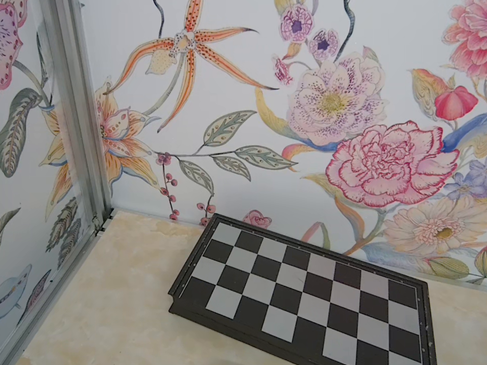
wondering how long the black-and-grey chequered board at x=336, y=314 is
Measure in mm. 312
